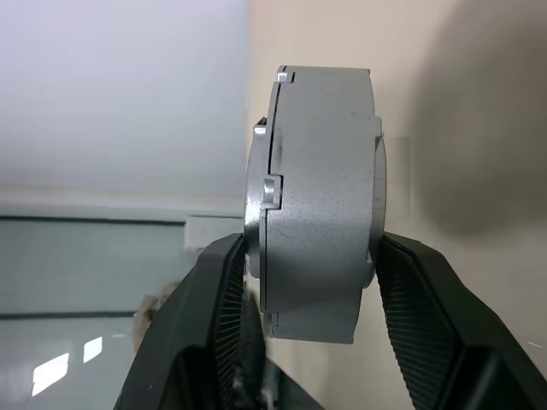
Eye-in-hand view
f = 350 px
the round silver-grey metal motor housing z-depth - 8.7 cm
true width of the round silver-grey metal motor housing - 3.7 cm
the round silver-grey metal motor housing size along longest axis - 8.4 cm
